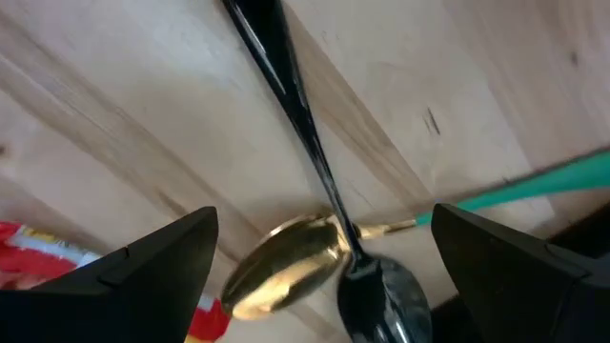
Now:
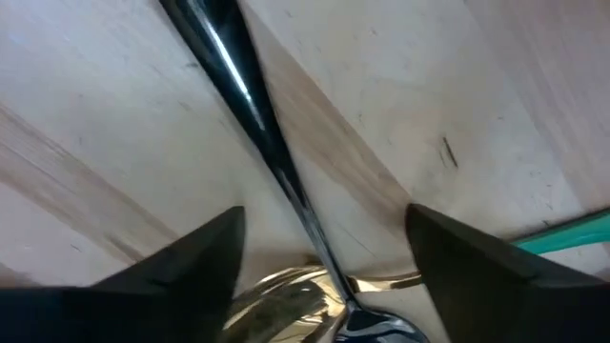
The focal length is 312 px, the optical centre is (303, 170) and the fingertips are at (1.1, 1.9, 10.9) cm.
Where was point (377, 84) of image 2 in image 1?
[379, 67]
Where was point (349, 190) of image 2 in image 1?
[357, 152]
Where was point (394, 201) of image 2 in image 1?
[391, 162]
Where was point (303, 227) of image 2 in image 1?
[319, 181]
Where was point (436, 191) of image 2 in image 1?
[423, 154]
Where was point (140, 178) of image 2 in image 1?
[189, 141]
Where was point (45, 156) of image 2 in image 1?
[113, 122]
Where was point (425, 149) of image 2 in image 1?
[415, 119]
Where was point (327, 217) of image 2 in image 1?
[339, 174]
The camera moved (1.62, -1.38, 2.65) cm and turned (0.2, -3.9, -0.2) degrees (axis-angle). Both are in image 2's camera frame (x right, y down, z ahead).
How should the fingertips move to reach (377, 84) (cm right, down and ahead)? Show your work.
Same point in image 1: (379, 67)
Lens distortion: small
With the camera's turn undone = (379, 67) rotated by (-0.2, 3.9, 0.2) degrees = (402, 67)
Parallax in x = 402 - 377 = 25 px
Pixels from centre = 402 - 303 = 99 px
Depth = (focal length * move right - pixels from centre * move ahead) / parallax = (312 * 1.62 - 99 * 2.65) / 25 = (505.44 - 262.35) / 25 = 243.09 / 25 = 9.7 cm
Right of the camera = (x - centre x) * depth / focal length = (377 - 303) * 9.7 / 312 = 2.3 cm
Down from the camera = (y - centre y) * depth / focal length = (84 - 170) * 9.7 / 312 = -2.7 cm
Offset = (right, down, depth) - fingertips = (2.3, -2.7, 9.7) - (1.1, 1.9, 10.9) = (1.2, -4.6, -1.2) cm
Between the fingers? no
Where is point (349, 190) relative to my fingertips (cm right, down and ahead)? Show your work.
Same point in image 1: (357, 152)
Lens distortion: small
With the camera's turn undone = (357, 152) rotated by (-0.2, 3.9, 0.2) degrees = (379, 153)
Parallax in y = 153 - 190 = -37 px
Pixels from centre = 153 - 170 = -17 px
Depth = (focal length * move down - pixels from centre * move ahead) / parallax = (312 * (-1.38) - (-17) * 2.65) / (-37) = (-430.56 - (-45.05)) / (-37) = -385.51 / (-37) = 10.4 cm
Right of the camera = (x - centre x) * depth / focal length = (349 - 303) * 10.4 / 312 = 1.5 cm
Down from the camera = (y - centre y) * depth / focal length = (190 - 170) * 10.4 / 312 = 0.7 cm
Offset = (right, down, depth) - fingertips = (1.5, 0.7, 10.4) - (1.1, 1.9, 10.9) = (0.4, -1.2, -0.5) cm
Between the fingers? maybe
